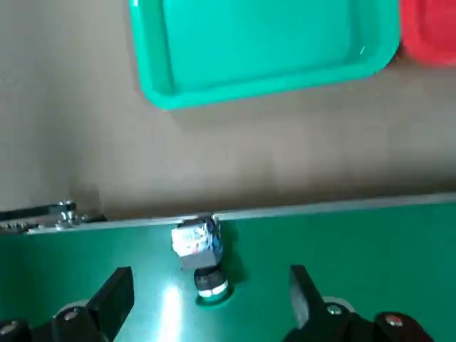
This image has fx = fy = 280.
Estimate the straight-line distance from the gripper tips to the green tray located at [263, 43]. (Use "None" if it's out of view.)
Estimated at 10 inches.
